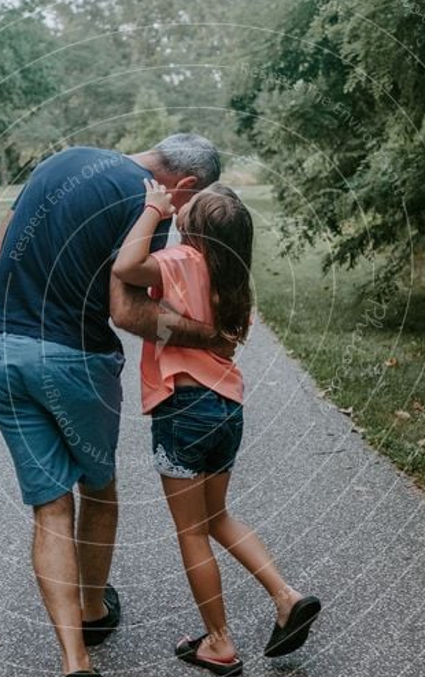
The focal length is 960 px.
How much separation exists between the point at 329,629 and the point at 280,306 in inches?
371

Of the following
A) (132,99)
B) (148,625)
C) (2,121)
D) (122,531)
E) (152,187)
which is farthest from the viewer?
(2,121)

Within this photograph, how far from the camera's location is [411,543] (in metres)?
4.84

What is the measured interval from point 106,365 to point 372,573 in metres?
1.84

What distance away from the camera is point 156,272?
3.08 meters

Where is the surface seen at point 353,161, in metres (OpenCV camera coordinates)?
(1.59, -2.01, 10.99)

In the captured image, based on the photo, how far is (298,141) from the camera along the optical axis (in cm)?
1148

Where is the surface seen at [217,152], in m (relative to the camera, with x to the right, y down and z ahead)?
(0.02, -0.61, 3.19)

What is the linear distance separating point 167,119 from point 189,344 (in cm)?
407

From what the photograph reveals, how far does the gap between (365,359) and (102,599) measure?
5900 millimetres

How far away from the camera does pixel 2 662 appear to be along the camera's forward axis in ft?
12.1

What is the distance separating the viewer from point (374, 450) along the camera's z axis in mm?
6510

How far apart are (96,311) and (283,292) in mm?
11462

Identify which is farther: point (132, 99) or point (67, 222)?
point (132, 99)

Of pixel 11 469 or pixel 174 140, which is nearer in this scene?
pixel 174 140

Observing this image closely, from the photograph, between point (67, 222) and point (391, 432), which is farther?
point (391, 432)

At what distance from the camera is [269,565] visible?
139 inches

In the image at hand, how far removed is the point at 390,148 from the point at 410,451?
4254 mm

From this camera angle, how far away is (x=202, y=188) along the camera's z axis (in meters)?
3.21

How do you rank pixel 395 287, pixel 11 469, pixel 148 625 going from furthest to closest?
pixel 395 287, pixel 11 469, pixel 148 625

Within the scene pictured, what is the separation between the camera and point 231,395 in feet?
11.2

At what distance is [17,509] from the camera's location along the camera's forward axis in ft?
17.9

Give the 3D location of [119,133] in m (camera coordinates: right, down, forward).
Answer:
(-0.84, -1.86, 8.73)
